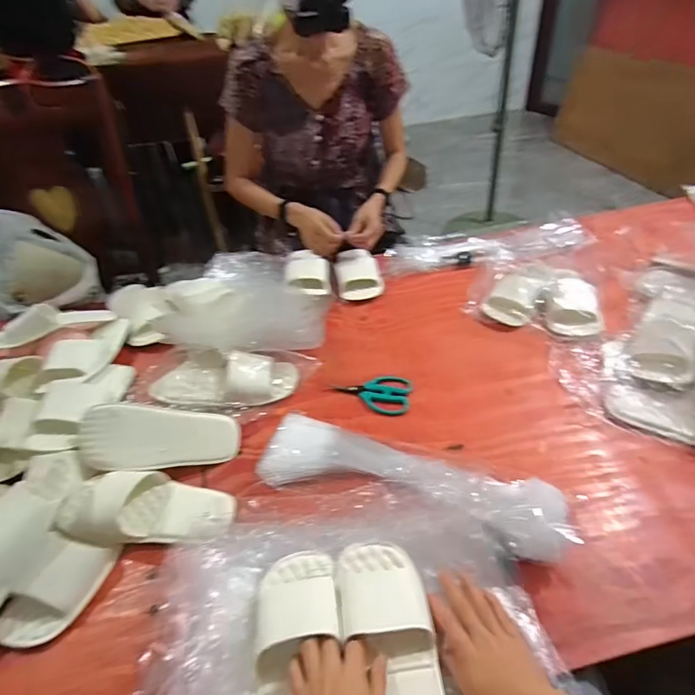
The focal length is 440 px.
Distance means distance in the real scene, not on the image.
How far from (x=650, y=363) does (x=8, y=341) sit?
3.770 ft

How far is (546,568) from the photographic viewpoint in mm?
541

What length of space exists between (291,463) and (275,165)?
2.648ft

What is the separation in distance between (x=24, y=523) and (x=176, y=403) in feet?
0.89

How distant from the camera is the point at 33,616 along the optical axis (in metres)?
0.54

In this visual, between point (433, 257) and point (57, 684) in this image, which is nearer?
point (57, 684)

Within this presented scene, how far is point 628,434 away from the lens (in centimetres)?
68.3

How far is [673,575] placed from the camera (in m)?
0.54

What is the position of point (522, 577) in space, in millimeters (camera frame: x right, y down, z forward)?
(214, 281, 543)

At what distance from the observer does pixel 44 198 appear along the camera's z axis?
1.16 m

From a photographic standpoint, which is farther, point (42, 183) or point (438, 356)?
point (42, 183)

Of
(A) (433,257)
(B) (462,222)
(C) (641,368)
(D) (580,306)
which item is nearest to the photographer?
(C) (641,368)

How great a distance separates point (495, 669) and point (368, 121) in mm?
1089

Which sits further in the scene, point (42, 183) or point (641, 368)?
point (42, 183)

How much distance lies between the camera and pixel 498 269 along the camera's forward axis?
101.1 centimetres

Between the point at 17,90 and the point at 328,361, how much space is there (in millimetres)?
1038

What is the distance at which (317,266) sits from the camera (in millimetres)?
1015

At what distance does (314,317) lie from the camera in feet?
2.92

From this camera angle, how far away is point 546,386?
0.76 m

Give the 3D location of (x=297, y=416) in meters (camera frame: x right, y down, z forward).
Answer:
(-0.085, 0.116, 0.747)

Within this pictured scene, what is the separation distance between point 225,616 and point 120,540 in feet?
0.63

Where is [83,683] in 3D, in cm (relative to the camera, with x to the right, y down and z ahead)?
(-29.0, 36.9, 48.8)

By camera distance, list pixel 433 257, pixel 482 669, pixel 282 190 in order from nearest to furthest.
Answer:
pixel 482 669 < pixel 433 257 < pixel 282 190
